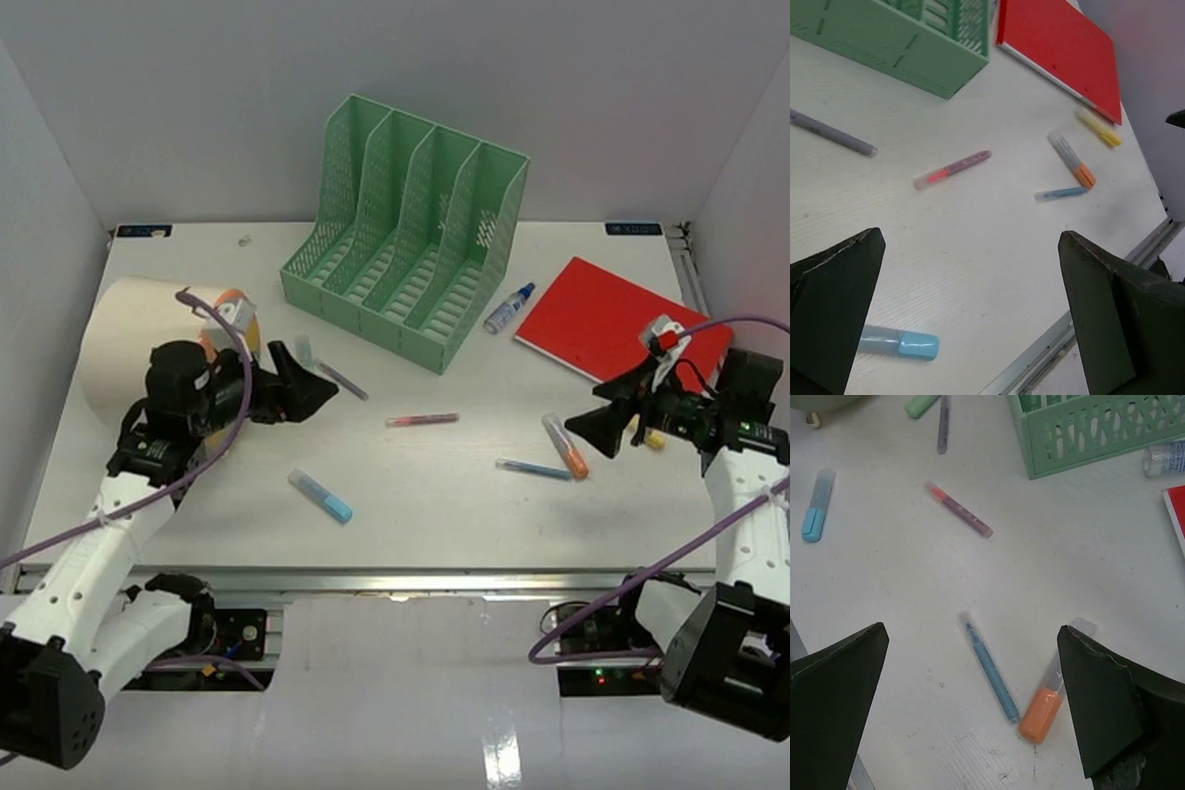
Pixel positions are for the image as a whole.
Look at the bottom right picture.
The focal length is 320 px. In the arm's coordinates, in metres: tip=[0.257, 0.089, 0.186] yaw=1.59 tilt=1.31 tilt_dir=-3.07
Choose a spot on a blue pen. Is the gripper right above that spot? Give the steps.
Blue pen: at (991, 666)
Going straight down, the gripper lands at: (1016, 688)
Gap right in the image ≈ -0.024 m
Gap up in the image ≈ 0.019 m
Image right, in the arm's axes = (cos(yaw), sin(yaw)) = (cos(1.59), sin(1.59)) = (-0.019, 1.000)
Image up, in the arm's axes = (-sin(yaw), cos(yaw)) = (-1.000, -0.019)
Move = gap right · image right + gap up · image up = -0.024 · (-0.019, 1.000) + 0.019 · (-1.000, -0.019) = (-0.019, -0.024) m
Goal = tip + move = (0.257, 0.089) + (-0.019, -0.024) = (0.238, 0.065) m
Distance to move = √((-0.019)² + (-0.024)²) = 0.031 m
Lined up (within 0.02 m)? 0.031 ≥ 0.02, so no
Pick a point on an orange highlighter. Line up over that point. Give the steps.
Orange highlighter: at (1051, 695)
Going straight down, the gripper lands at: (1016, 688)
Gap right in the image ≈ 0.032 m
Gap up in the image ≈ -0.010 m
Image right, in the arm's axes = (cos(yaw), sin(yaw)) = (cos(1.59), sin(1.59)) = (-0.019, 1.000)
Image up, in the arm's axes = (-sin(yaw), cos(yaw)) = (-1.000, -0.019)
Move = gap right · image right + gap up · image up = 0.032 · (-0.019, 1.000) + (-0.010) · (-1.000, -0.019) = (0.009, 0.032) m
Goal = tip + move = (0.257, 0.089) + (0.009, 0.032) = (0.266, 0.121) m
Distance to move = √(0.009² + 0.032²) = 0.033 m
Lined up before the move (within 0.02 m)? 0.033 ≥ 0.02, so no
